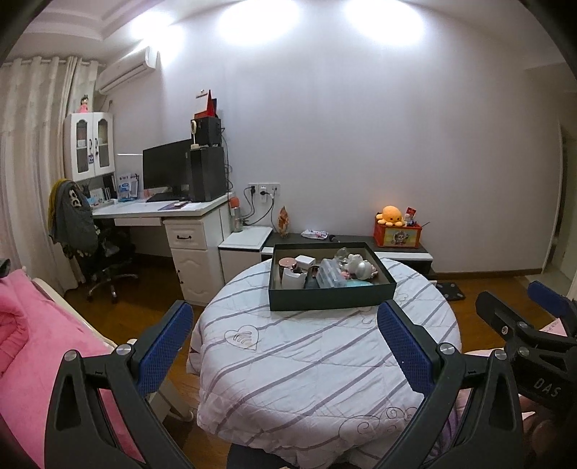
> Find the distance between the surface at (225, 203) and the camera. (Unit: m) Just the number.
1.580
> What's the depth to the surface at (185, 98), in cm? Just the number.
150.2
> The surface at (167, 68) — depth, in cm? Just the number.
140.7
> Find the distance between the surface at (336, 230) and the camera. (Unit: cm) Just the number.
170.5
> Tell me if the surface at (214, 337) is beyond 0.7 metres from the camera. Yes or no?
No
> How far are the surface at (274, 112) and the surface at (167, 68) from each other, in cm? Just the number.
121.1
